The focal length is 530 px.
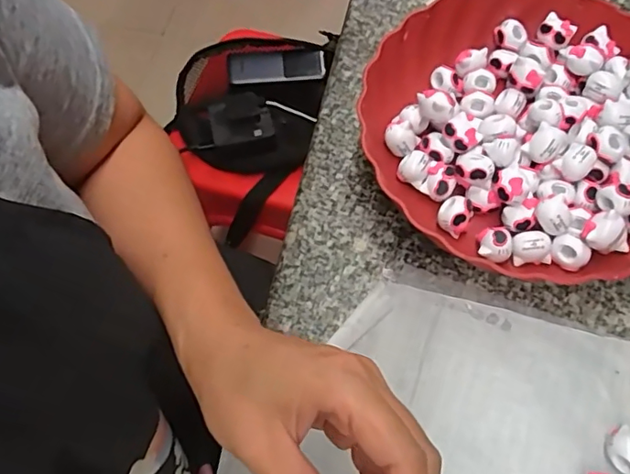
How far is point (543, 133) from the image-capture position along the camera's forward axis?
352 millimetres

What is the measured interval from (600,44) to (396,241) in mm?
225

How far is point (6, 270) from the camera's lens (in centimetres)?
18.9

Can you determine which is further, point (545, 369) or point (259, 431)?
point (545, 369)

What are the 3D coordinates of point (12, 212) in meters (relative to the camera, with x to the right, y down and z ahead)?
(-0.105, -0.008, 0.196)

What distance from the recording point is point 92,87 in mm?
290

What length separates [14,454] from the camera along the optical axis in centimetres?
18.2

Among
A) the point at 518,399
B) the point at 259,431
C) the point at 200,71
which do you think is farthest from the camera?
the point at 200,71

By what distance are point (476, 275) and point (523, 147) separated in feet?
0.313

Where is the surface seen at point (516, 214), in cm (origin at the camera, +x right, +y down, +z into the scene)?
(13.7, -1.5, 34.9)

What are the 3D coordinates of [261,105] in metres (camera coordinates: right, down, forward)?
(-0.067, -0.171, 0.710)

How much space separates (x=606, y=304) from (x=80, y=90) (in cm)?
33.8

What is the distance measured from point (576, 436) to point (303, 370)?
0.203 meters

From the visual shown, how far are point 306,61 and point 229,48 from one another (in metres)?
0.104

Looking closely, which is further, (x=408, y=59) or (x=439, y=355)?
(x=408, y=59)

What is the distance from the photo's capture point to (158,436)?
0.809 ft

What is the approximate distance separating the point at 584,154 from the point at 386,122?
0.451 ft

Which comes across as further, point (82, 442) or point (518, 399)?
point (518, 399)

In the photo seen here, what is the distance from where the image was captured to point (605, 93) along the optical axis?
0.372 metres

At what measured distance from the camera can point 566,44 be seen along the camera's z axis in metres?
0.405

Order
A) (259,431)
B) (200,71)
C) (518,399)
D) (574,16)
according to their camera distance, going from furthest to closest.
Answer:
1. (200,71)
2. (574,16)
3. (518,399)
4. (259,431)

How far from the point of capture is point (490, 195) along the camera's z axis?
1.169ft

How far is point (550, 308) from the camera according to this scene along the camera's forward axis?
1.115 ft
